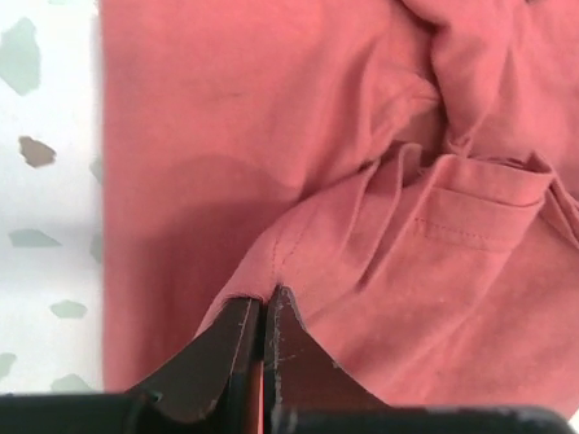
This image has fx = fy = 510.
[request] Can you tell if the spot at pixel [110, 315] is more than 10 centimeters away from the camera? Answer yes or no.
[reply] Yes
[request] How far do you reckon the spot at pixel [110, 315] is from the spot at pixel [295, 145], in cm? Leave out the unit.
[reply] 9.0
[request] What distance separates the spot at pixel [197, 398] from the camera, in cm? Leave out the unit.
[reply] 7.1
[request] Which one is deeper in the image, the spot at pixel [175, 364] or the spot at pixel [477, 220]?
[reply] spot at pixel [477, 220]
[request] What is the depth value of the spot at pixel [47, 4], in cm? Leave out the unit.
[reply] 14.9
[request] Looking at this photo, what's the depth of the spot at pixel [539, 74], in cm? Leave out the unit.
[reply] 21.6
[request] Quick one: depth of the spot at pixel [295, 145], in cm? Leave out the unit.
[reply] 17.7
